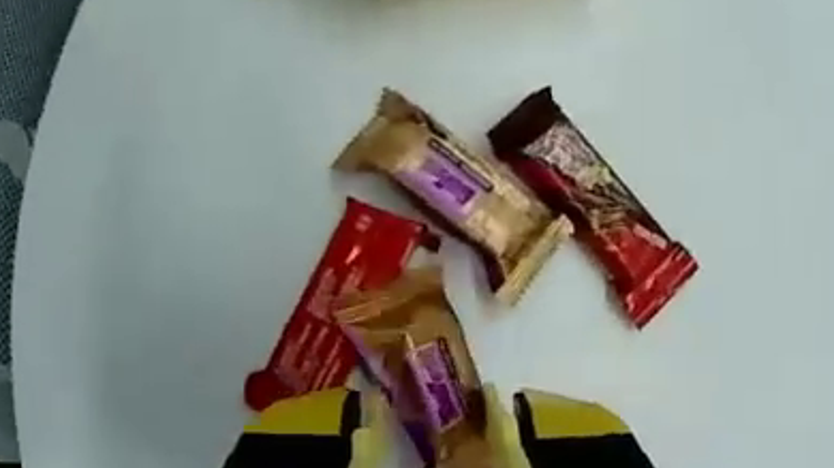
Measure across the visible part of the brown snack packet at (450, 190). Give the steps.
Physical span ~ 8.3 cm
Edges: (367, 124), (543, 264)
Span in the image = sqrt((543 - 367)**2 + (264 - 124)**2) = 225 px
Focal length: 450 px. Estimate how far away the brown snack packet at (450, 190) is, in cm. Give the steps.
Distance from the camera = focal length * physical span / span in the image = 450 * 8.3 / 225 = 16.6 cm
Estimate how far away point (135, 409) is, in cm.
13.6
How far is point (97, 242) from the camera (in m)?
0.15
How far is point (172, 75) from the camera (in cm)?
18.1
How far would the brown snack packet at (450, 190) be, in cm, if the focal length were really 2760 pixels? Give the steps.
Distance from the camera = focal length * physical span / span in the image = 2760 * 8.3 / 225 = 101.8 cm
